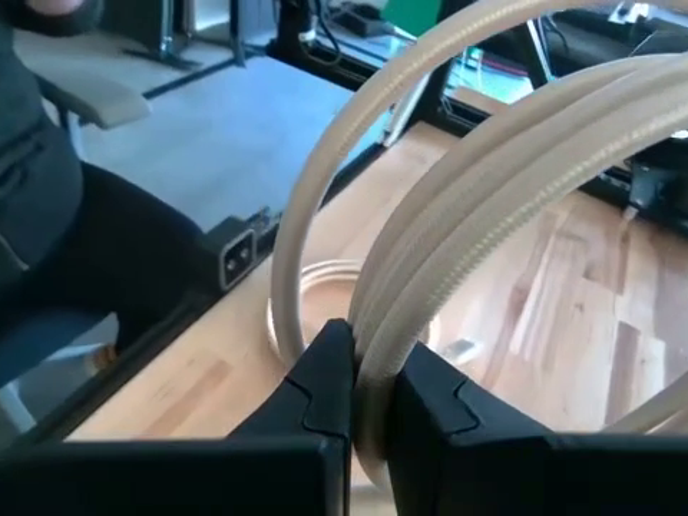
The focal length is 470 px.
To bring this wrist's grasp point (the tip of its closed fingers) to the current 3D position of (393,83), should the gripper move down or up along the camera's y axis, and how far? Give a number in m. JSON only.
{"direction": "up", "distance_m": 0.057}

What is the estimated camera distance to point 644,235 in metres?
0.59

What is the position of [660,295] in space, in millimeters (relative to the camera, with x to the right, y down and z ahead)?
(342, 41, 514)

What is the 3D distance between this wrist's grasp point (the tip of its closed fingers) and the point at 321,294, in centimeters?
31.2

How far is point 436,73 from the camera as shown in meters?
0.65

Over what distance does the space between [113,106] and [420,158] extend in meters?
0.55

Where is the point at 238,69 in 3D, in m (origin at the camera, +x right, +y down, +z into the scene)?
(-0.612, -1.093, 2.654)

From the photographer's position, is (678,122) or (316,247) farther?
(316,247)

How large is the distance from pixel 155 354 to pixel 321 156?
29.3cm

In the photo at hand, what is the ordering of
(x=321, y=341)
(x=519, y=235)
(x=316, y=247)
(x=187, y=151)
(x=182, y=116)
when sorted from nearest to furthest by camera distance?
(x=321, y=341)
(x=316, y=247)
(x=519, y=235)
(x=187, y=151)
(x=182, y=116)

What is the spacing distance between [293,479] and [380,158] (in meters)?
0.59

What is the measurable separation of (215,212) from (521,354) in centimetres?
149.1

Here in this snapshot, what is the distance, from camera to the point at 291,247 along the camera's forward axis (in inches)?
4.47

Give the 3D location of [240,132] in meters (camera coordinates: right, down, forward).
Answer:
(-0.492, -0.593, 2.168)

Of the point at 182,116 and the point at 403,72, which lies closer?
the point at 403,72

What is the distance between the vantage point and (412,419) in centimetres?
7.1

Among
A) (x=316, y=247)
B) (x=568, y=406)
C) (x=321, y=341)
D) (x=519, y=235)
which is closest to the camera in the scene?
(x=321, y=341)

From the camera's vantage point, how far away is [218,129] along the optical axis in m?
2.15

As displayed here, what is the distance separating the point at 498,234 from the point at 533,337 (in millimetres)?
401

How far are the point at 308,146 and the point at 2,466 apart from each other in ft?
7.36

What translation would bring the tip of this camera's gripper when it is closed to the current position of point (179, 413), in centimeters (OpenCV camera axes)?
(-12.1, 9.0, 20.9)

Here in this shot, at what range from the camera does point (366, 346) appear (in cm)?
8.6

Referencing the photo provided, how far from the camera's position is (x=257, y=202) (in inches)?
71.93

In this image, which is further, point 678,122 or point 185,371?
point 185,371

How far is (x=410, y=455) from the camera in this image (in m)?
0.07

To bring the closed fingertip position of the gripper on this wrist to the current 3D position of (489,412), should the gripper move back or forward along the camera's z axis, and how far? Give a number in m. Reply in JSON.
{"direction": "back", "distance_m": 0.045}

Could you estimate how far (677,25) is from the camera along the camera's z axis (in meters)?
0.79
